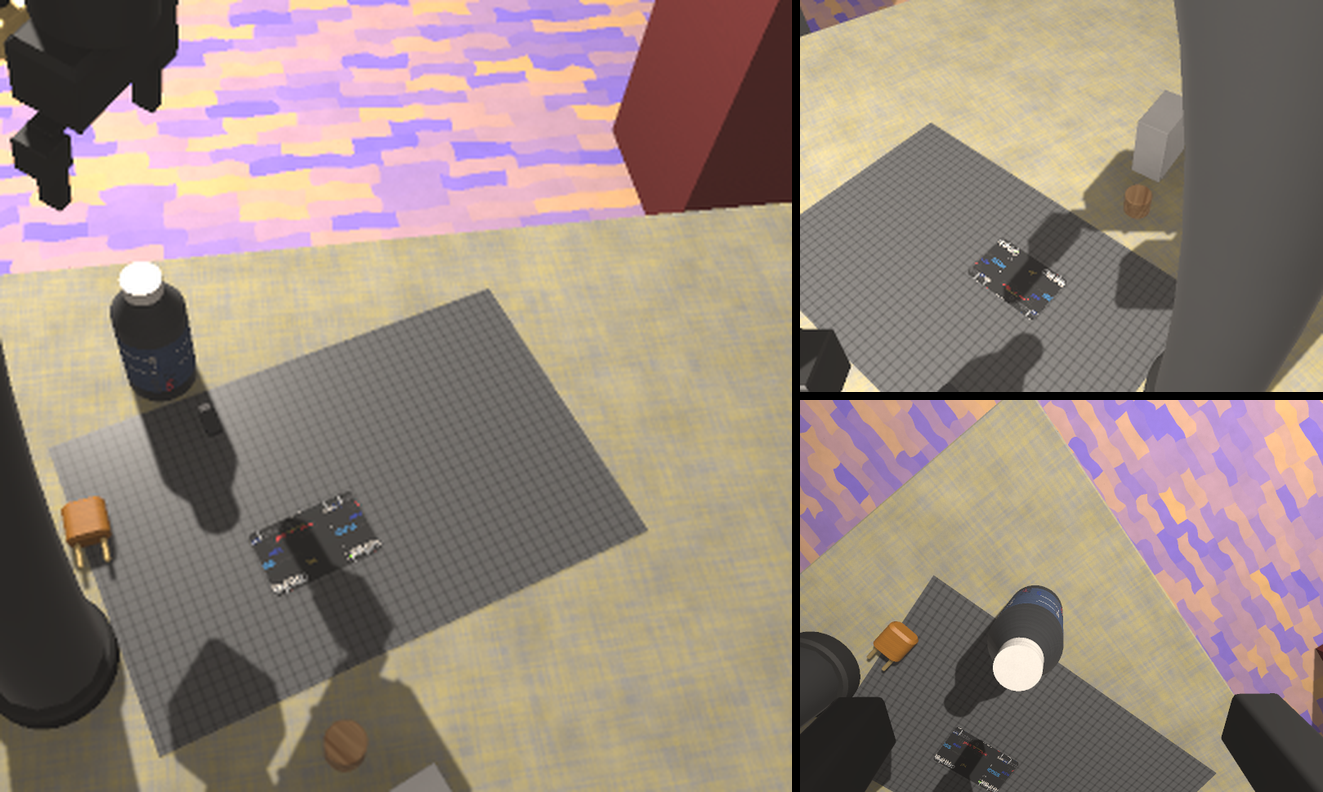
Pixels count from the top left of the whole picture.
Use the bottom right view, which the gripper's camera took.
Work out how far the card @ 976,760 is from the camera's viewpoint. Use centimetres.
32.8 centimetres
Looking at this photo, what's the depth of the plug @ 894,642 in centimetres?
27.6 centimetres
So how far is the plug @ 894,642 from the card @ 976,760 in centimetres?
16.8 centimetres
